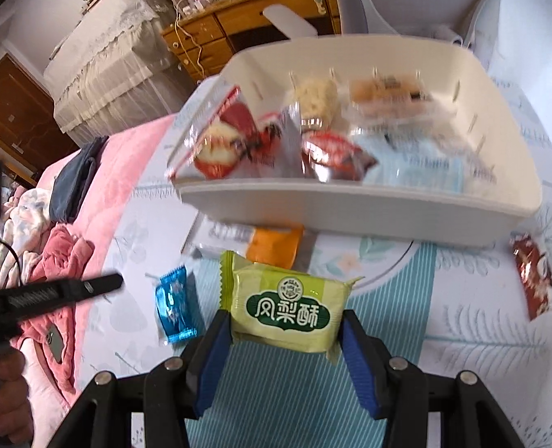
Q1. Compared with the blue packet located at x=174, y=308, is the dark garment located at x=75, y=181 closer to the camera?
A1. nope

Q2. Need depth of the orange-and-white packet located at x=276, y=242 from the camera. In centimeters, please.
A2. The depth is 22.4 cm.

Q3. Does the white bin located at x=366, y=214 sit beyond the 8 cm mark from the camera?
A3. yep

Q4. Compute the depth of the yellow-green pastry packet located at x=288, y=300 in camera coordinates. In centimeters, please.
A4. I'd estimate 10.9 cm.

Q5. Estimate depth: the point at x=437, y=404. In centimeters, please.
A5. The depth is 5.5 cm.

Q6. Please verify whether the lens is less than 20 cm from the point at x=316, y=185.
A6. yep

